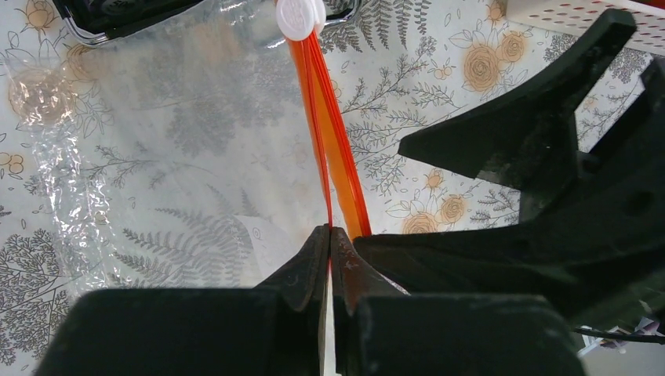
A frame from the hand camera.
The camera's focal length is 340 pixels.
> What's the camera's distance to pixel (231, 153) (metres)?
0.276 m
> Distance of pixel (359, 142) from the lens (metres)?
0.304 m
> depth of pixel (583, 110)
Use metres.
0.366 m
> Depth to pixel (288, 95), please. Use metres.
0.282 m
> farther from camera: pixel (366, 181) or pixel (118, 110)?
pixel (366, 181)
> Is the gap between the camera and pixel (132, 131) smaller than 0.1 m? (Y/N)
N
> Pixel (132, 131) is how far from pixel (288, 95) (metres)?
0.123 m
